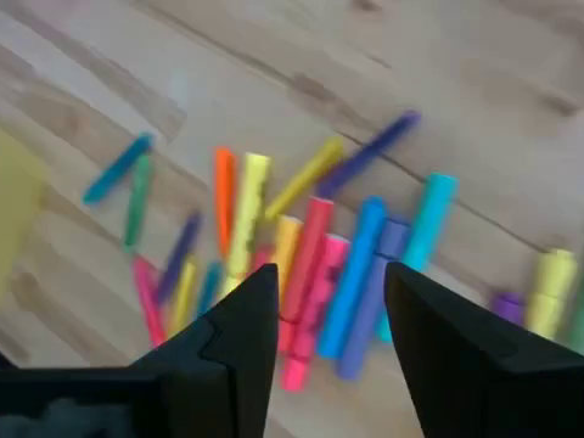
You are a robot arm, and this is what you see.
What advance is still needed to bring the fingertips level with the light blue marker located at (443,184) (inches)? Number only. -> 6.0
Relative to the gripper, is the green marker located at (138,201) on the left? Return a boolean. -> true
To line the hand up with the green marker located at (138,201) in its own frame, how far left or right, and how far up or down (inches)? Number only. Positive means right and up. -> -5.9, -2.0
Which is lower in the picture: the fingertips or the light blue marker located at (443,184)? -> the fingertips
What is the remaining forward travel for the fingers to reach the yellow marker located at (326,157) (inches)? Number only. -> 7.3
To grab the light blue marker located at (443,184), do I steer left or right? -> right
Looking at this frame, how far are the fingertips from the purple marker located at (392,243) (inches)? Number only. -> 6.5
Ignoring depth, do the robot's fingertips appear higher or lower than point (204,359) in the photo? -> higher
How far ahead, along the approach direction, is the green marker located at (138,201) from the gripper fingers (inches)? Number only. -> 8.8
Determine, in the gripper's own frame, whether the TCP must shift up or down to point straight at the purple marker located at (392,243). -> down
